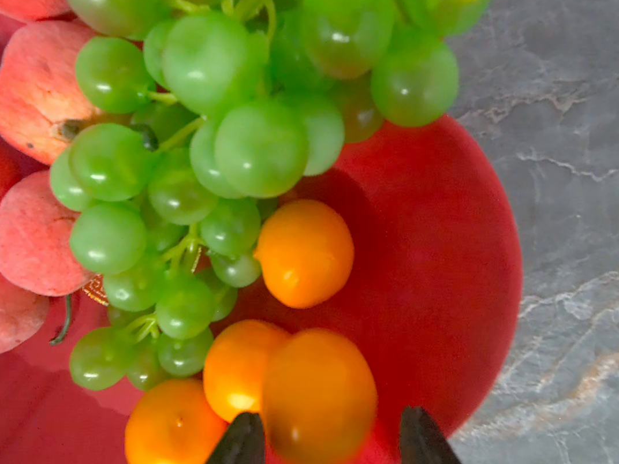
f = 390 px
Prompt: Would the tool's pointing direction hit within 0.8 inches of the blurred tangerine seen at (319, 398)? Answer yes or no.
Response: Yes.

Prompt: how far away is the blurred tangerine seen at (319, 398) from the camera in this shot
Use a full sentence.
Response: The blurred tangerine seen at (319, 398) lies at roughly 3.7 inches from the camera.

